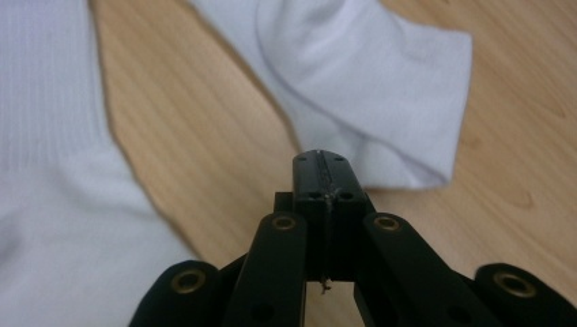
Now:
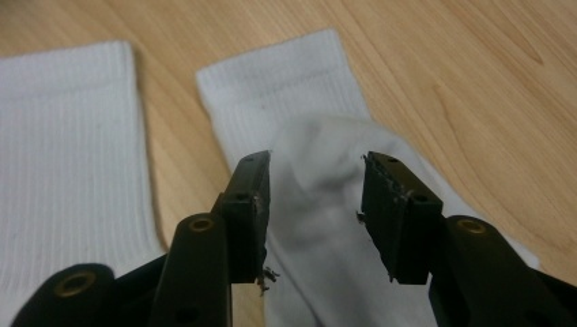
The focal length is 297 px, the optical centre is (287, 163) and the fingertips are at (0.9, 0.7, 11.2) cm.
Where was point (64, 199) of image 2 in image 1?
[13, 99]
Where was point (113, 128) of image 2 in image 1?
[64, 37]
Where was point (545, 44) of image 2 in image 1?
out of view
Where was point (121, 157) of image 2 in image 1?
[73, 62]
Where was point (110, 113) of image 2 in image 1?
[62, 24]
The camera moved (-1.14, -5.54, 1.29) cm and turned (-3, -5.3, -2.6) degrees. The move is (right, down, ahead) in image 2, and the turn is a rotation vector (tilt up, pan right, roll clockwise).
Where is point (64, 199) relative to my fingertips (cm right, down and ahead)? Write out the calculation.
In image 1: (13, 99)
Lens distortion: small
With the camera's turn undone = (13, 99) rotated by (3, 5.3, 2.6) degrees = (60, 77)
Disparity in y = 77 - 199 = -122 px
Pixels from centre = 77 - 163 = -86 px
Depth = (focal length * move down - pixels from centre * move ahead) / disparity = (297 * (-5.54) - (-86) * 1.29) / (-122) = (-1645.38 - (-110.94)) / (-122) = -1534.44 / (-122) = 12.6 cm
Right of the camera: about -9.6 cm
Down from the camera: about 1.6 cm
From the fingertips = (right, down, depth) - fingertips = (-9.6, 1.6, 12.6) - (0.9, 0.7, 11.2) = (-10.5, 0.9, 1.4) cm
Is that point where the fingertips would close? no
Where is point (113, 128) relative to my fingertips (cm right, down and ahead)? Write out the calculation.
In image 1: (64, 37)
Lens distortion: small
With the camera's turn undone = (64, 37) rotated by (3, 5.3, 2.6) degrees = (106, 18)
Disparity in y = 18 - 128 = -110 px
Pixels from centre = 18 - 163 = -145 px
Depth = (focal length * move down - pixels from centre * move ahead) / disparity = (297 * (-5.54) - (-145) * 1.29) / (-110) = (-1645.38 - (-187.05)) / (-110) = -1458.33 / (-110) = 13.3 cm
Right of the camera = (x - centre x) * depth / focal length = (113 - 287) * 13.3 / 297 = -7.8 cm
Down from the camera = (y - centre y) * depth / focal length = (128 - 163) * 13.3 / 297 = -1.6 cm
From the fingertips = (right, down, depth) - fingertips = (-7.8, -1.6, 13.3) - (0.9, 0.7, 11.2) = (-8.7, -2.3, 2.1) cm
Is that point where the fingertips would close? no
